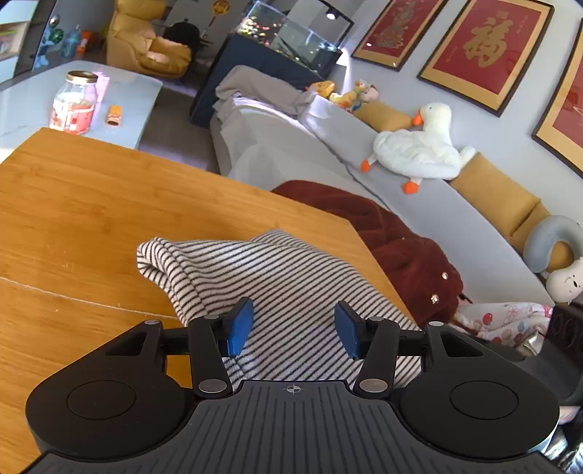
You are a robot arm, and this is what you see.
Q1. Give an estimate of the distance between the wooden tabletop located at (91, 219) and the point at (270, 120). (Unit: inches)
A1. 52.8 in.

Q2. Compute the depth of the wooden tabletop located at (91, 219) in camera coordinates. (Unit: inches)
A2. 8.1 in.

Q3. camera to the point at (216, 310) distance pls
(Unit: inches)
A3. 5.4 in.

